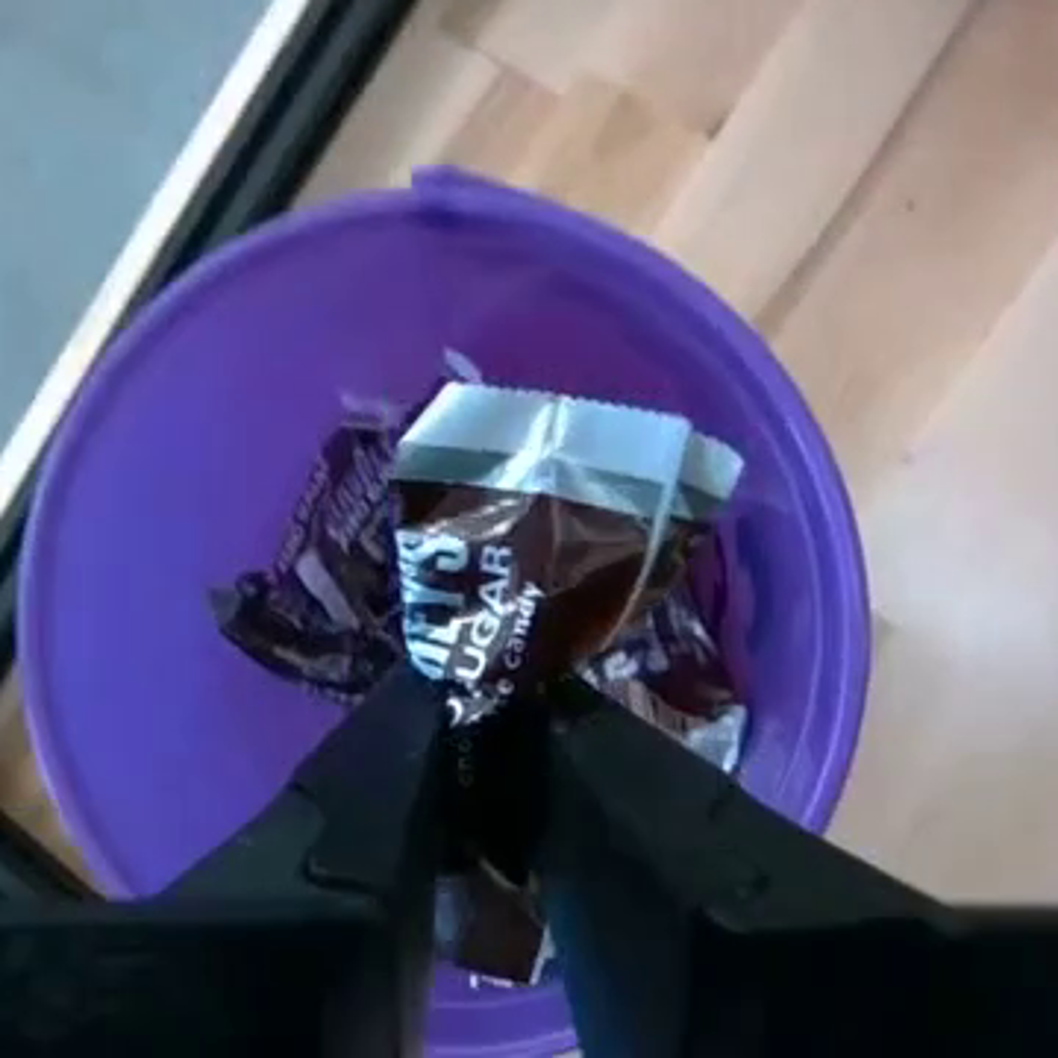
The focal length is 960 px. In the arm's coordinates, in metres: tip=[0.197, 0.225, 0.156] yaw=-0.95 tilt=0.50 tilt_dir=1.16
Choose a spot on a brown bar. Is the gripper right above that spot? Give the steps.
Brown bar: at (521, 574)
Going straight down, the gripper lands at: (484, 703)
Error right in the image ~ 0.007 m
Error up in the image ~ 0.015 m
Image right, in the arm's axes = (cos(yaw), sin(yaw)) = (cos(-0.95), sin(-0.95)) = (0.582, -0.813)
Image up, in the arm's axes = (-sin(yaw), cos(yaw)) = (0.813, 0.582)
Move = error right * image right + error up * image up = 0.007 * (0.582, -0.813) + 0.015 * (0.813, 0.582) = (0.016, 0.003) m
New position = tip + move = (0.197, 0.225) + (0.016, 0.003) = (0.213, 0.228) m
Distance to move = sqrt(0.016**2 + 0.003**2) = 0.016 m
Lined up (within 0.02 m)? 0.016 < 0.02, so yes
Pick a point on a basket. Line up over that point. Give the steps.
Basket: at (127, 530)
Going straight down, the gripper lands at: (484, 703)
Error right in the image ~ -0.086 m
Error up in the image ~ 0.028 m
Image right, in the arm's axes = (cos(yaw), sin(yaw)) = (cos(-0.95), sin(-0.95)) = (0.582, -0.813)
Image up, in the arm's axes = (-sin(yaw), cos(yaw)) = (0.813, 0.582)
Move = error right * image right + error up * image up = -0.086 * (0.582, -0.813) + 0.028 * (0.813, 0.582) = (-0.027, 0.086) m
New position = tip + move = (0.197, 0.225) + (-0.027, 0.086) = (0.170, 0.311) m
Distance to move = sqrt((-0.027)**2 + 0.086**2) = 0.090 m
Lined up to begin with (within 0.02 m)? 0.090 >= 0.02, so no
